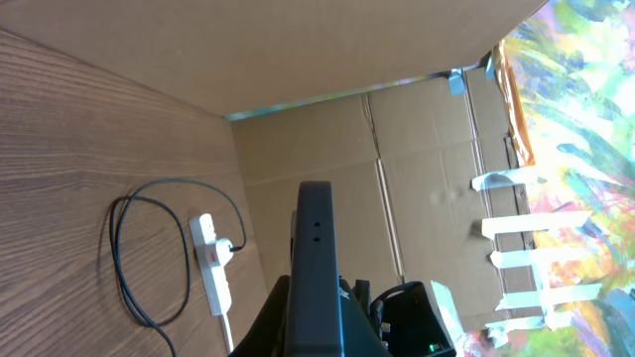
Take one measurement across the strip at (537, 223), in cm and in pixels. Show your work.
True size ~ 31.5 cm
Endpoints: (481, 229), (588, 218)
Size in pixels = sqrt((588 - 481)**2 + (229 - 218)**2) = 108 px
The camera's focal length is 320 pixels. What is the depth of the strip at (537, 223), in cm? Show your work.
Distance from the camera = focal length * true size / size in pixels = 320 * 31.5 / 108 = 93.3 cm
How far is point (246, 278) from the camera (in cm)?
88.3
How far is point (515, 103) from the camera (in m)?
0.955
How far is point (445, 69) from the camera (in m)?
0.948
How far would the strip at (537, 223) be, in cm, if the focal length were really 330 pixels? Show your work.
Distance from the camera = focal length * true size / size in pixels = 330 * 31.5 / 108 = 96.2 cm
